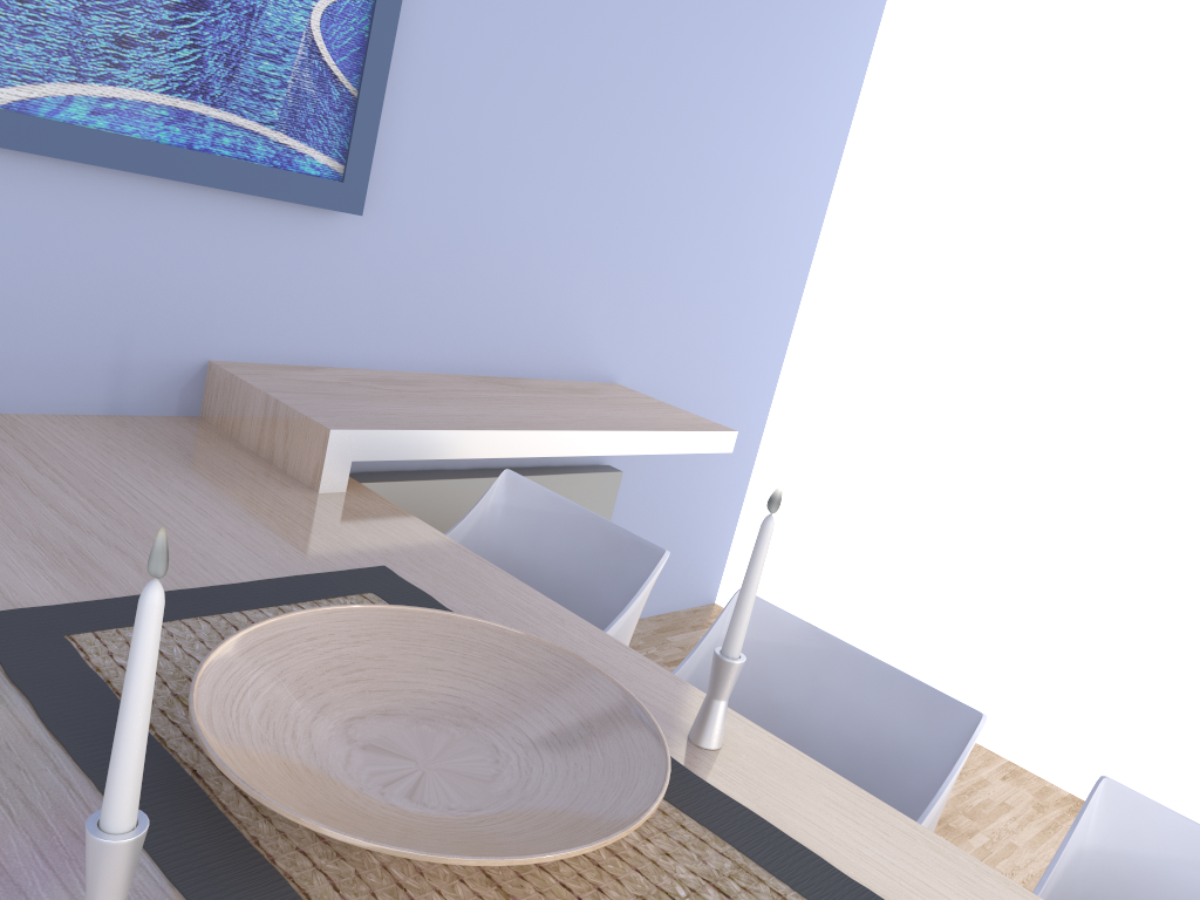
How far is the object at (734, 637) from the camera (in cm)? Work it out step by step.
Edge pixels: (776, 489), (703, 748)
Real size ≈ 33.4 cm
Size in the image = √((776 − 703)² + (748 − 489)²) = 269 px
Focal length ≈ 1040 px
Depth = focal length × real size ÷ size in the image = 1040 × 33.4 ÷ 269 = 129.1 cm
